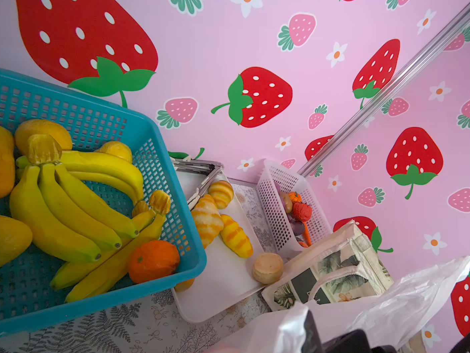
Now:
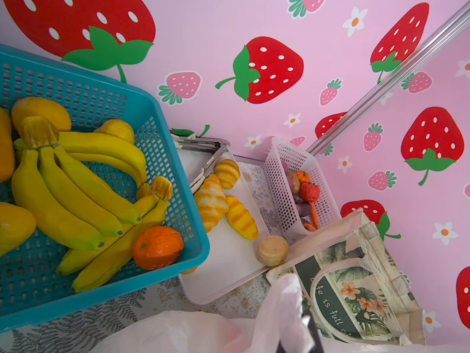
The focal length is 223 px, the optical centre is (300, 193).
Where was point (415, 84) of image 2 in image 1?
[394, 108]
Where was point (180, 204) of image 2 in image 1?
[177, 219]
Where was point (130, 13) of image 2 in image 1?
[136, 45]
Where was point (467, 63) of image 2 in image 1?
[437, 88]
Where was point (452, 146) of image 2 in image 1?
[433, 161]
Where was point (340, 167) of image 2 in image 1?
[330, 187]
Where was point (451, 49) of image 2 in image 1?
[423, 77]
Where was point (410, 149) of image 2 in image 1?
[395, 166]
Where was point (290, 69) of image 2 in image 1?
[280, 95]
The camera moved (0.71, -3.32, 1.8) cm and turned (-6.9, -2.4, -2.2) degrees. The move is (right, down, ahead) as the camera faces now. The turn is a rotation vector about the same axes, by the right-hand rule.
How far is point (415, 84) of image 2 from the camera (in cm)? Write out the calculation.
In image 1: (394, 108)
Lens distortion: small, but non-square pixels can throw off triangulation
Estimated depth ~ 72.8 cm
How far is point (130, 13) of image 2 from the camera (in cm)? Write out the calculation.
In image 1: (136, 45)
Lens distortion: small, but non-square pixels can throw off triangulation
Estimated depth ~ 35.5 cm
